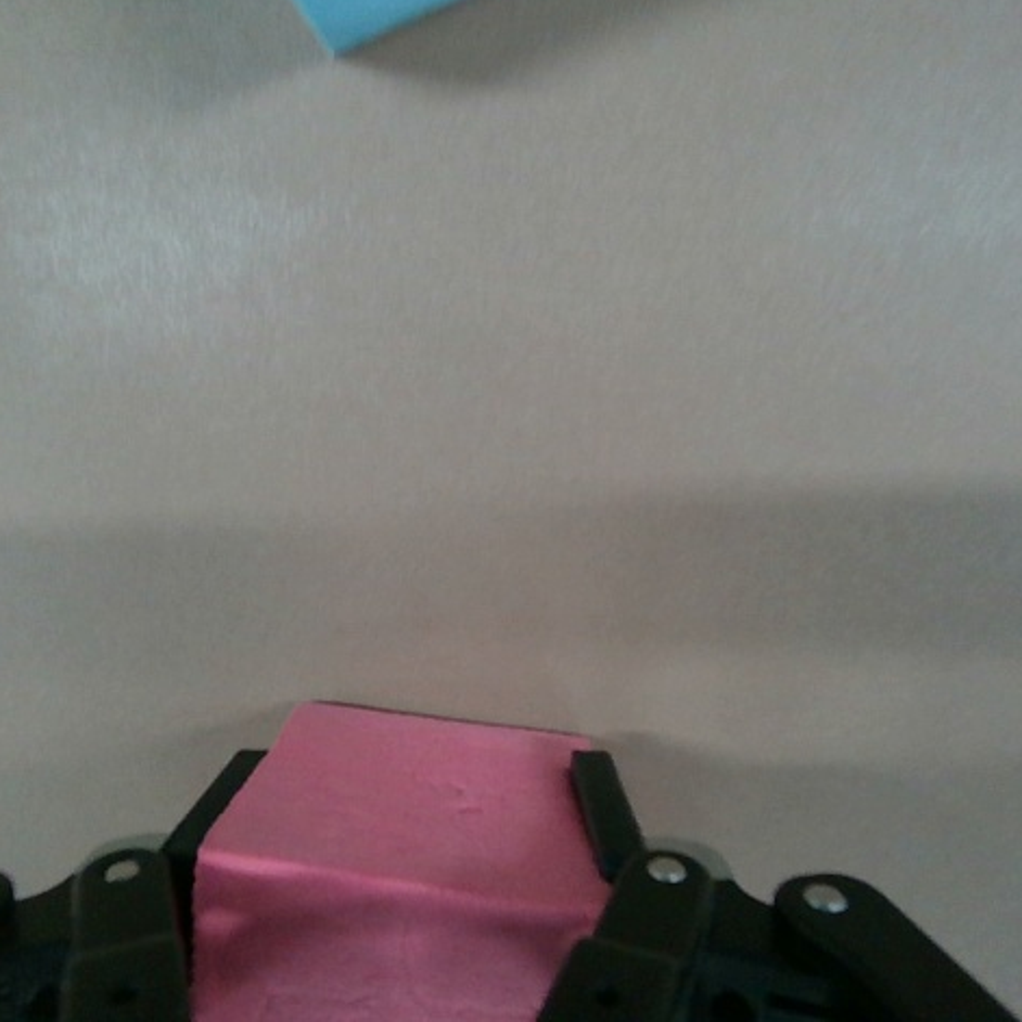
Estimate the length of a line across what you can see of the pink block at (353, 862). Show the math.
Actual size ≈ 5.5 cm
Endpoints: (198, 862), (591, 862)
Size in the image = 591 - 198 = 393 px
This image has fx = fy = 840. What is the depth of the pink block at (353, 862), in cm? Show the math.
Depth = focal length * actual size / size in the image = 840 * 5.5 / 393 = 11.8 cm
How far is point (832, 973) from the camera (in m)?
0.094
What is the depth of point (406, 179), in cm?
15.6
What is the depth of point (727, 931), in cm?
10.8
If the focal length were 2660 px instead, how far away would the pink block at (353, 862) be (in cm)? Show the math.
Depth = focal length * actual size / size in the image = 2660 * 5.5 / 393 = 37.2 cm
